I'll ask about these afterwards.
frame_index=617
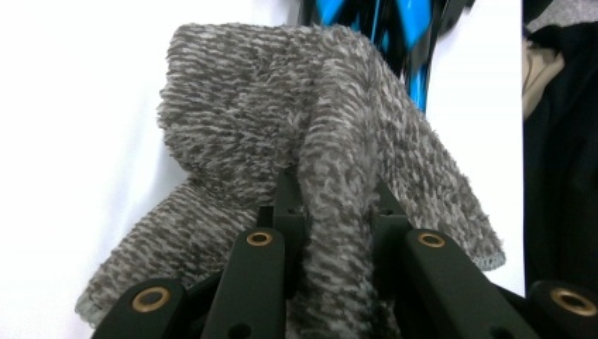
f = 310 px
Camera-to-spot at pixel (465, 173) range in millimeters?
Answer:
157 millimetres
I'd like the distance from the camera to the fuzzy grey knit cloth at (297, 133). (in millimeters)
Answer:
91 millimetres
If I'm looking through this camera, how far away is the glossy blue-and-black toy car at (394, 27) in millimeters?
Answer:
140 millimetres
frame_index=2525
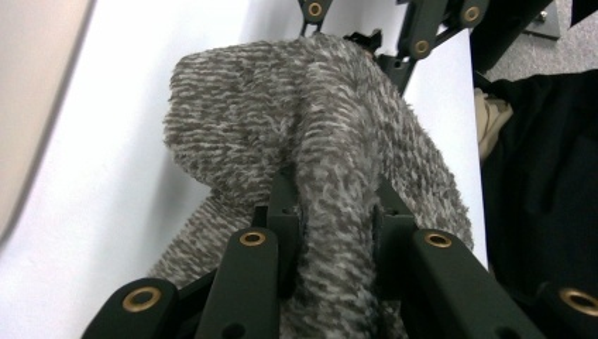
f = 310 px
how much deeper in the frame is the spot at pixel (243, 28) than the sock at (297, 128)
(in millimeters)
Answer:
136 millimetres
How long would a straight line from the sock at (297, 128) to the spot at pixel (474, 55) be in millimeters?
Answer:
490 millimetres
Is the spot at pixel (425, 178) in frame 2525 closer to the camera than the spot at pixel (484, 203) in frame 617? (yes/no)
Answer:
yes
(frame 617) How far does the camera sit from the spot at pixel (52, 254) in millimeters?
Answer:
135 millimetres
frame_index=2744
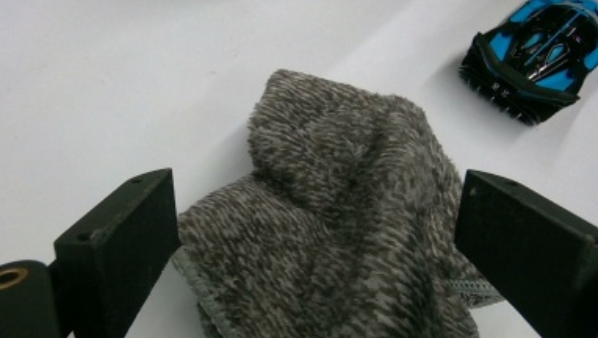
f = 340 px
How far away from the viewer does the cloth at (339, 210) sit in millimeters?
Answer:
147 millimetres
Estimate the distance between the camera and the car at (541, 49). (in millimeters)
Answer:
216 millimetres
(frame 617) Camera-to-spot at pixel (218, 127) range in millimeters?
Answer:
94 millimetres
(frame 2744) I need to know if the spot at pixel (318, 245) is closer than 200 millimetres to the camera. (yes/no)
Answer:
yes
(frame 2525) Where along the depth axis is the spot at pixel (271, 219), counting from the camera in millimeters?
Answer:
77 millimetres
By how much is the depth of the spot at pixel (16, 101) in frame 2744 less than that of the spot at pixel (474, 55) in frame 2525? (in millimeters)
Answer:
261 millimetres
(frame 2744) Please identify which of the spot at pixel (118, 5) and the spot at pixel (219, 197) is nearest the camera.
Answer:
the spot at pixel (219, 197)
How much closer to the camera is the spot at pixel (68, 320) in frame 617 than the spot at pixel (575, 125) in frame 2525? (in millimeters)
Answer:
161 millimetres
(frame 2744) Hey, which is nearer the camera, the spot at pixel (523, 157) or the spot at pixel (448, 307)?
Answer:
the spot at pixel (448, 307)
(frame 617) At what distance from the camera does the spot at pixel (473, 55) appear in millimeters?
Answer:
169 millimetres
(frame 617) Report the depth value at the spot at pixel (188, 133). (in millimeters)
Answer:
93 millimetres
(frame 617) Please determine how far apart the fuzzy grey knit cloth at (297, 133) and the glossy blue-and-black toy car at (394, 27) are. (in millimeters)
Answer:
86 millimetres
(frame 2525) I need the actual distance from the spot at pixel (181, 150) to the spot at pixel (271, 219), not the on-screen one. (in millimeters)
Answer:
42 millimetres
